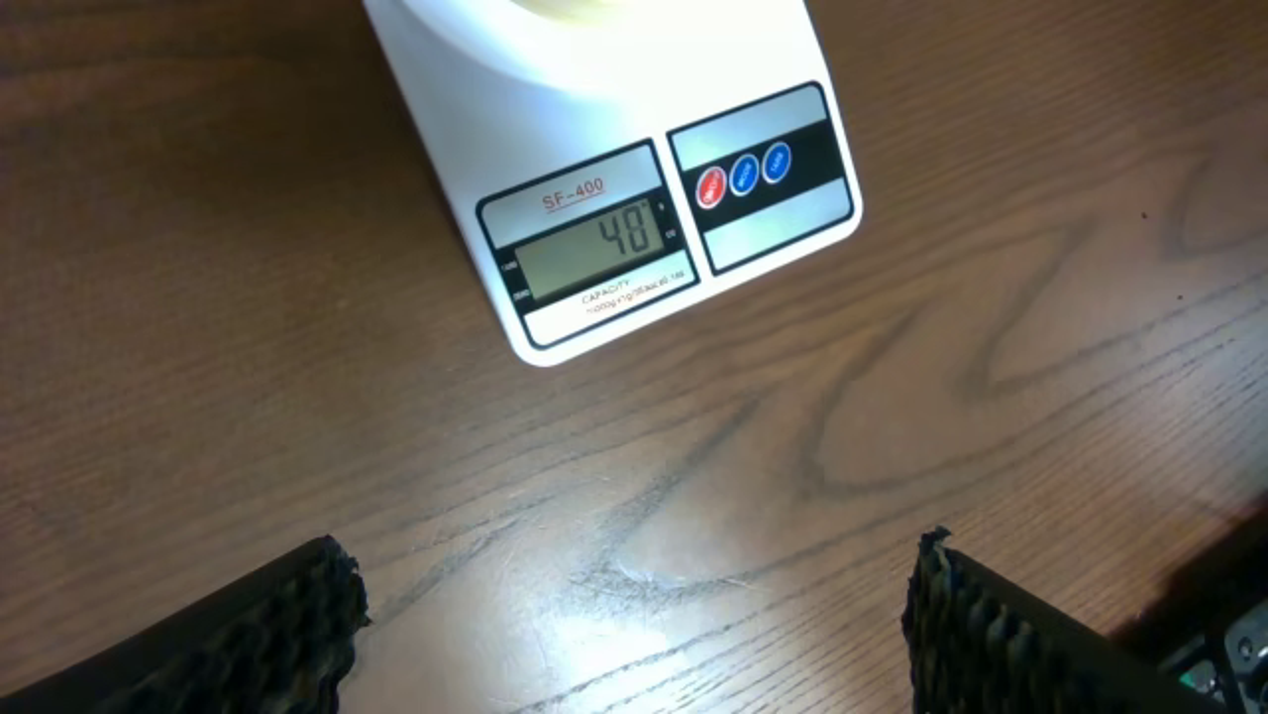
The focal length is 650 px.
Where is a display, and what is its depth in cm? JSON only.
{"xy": [615, 238], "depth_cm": 23.0}
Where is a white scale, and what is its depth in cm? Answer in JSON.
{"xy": [636, 135], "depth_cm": 22.7}
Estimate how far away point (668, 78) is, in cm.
22.8
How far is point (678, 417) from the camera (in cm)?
25.8
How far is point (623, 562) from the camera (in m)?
0.254
